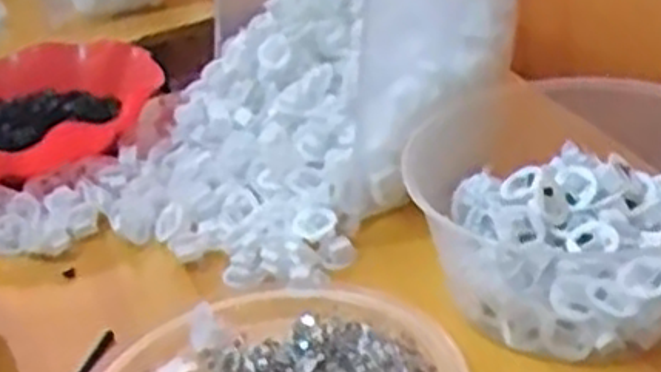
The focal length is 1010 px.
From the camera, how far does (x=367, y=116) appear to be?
0.813 meters

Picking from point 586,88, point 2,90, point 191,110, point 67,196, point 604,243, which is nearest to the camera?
point 604,243

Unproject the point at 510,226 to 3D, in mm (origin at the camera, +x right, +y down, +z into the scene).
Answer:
(124, 27, 687)

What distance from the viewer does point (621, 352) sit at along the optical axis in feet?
2.070

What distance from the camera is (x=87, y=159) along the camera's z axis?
2.940 feet

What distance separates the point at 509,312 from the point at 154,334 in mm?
239

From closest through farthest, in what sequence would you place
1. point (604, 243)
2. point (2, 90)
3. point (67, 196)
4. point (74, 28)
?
1. point (604, 243)
2. point (67, 196)
3. point (2, 90)
4. point (74, 28)

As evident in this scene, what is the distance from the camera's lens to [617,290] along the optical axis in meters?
0.618

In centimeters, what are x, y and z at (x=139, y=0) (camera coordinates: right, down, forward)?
(-26.6, -25.8, 142.1)

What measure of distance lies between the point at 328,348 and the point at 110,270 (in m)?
0.254

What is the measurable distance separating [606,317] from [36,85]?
2.173 feet

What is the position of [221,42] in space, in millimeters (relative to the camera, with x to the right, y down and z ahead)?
(-111, -146, 1032)

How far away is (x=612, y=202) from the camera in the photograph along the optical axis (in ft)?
2.249

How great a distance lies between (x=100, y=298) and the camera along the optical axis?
2.684 ft

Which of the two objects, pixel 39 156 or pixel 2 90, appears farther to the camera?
pixel 2 90

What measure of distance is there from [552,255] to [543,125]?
0.140m

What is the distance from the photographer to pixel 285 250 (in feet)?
2.456

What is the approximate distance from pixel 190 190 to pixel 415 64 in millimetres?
214

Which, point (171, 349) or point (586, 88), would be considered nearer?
point (171, 349)

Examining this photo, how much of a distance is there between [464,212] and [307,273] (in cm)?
12.4

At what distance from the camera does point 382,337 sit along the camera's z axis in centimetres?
66.7

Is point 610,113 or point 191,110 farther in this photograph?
point 191,110

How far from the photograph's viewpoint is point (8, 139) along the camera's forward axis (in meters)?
1.018
